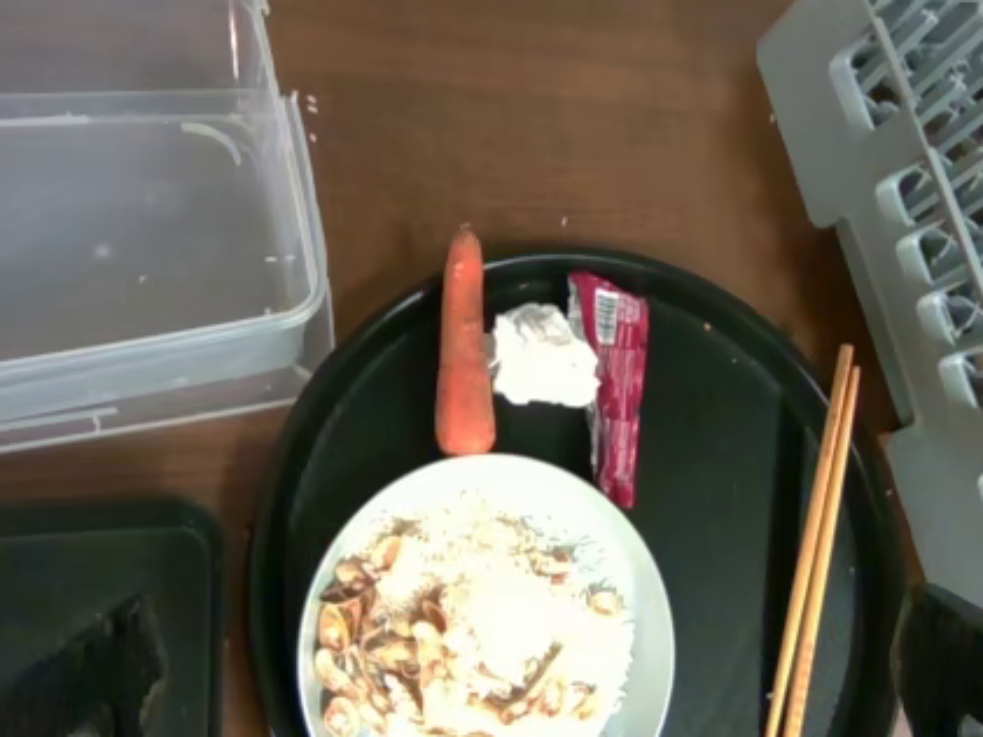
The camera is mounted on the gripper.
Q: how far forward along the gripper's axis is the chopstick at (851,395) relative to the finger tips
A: Around 0.338 meters.
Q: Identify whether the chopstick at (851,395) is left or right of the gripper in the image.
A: Right.
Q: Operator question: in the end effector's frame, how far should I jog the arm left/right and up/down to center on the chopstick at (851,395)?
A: Right by 0.194 meters / down by 0.149 meters.
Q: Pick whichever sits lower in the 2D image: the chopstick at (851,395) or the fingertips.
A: The fingertips.
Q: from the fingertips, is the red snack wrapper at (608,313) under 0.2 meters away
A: Nope.
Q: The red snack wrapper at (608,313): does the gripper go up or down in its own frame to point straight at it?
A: Down.
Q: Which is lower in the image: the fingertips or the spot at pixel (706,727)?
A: The spot at pixel (706,727).
